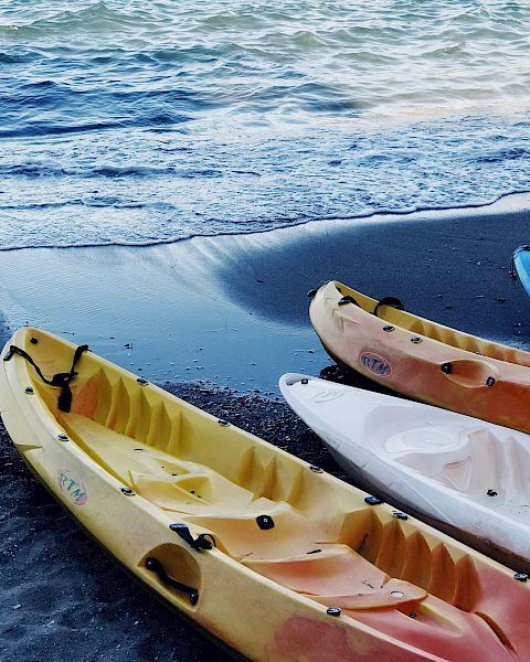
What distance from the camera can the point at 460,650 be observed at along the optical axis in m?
3.14

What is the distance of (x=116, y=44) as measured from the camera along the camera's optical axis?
54.9 ft

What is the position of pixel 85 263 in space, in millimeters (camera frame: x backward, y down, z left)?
(-7547, -563, 1487)

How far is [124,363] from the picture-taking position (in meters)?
5.94

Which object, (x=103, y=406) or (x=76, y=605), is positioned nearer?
(x=76, y=605)

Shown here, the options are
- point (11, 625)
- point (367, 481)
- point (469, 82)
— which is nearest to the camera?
point (11, 625)

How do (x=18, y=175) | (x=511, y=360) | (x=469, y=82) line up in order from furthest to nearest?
(x=469, y=82) > (x=18, y=175) > (x=511, y=360)

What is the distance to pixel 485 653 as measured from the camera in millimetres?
3121

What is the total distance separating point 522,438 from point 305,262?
10.8 ft

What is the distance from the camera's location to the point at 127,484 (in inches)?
166

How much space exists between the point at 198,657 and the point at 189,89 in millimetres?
11283

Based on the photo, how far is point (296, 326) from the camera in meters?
6.55

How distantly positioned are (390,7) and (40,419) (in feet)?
57.7

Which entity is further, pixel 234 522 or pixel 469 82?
pixel 469 82

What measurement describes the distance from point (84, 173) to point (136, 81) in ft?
16.6

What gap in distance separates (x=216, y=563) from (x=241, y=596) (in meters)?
0.17

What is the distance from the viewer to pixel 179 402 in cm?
474

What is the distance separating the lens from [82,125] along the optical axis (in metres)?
11.9

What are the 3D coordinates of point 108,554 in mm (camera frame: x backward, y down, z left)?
(-3844, 944, 659)

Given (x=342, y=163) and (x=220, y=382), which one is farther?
(x=342, y=163)

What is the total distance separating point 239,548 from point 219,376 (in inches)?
84.7

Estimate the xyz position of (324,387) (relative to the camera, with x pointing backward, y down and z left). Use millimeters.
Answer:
(-5066, 316, -329)

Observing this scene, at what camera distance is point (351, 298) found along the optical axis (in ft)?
19.3
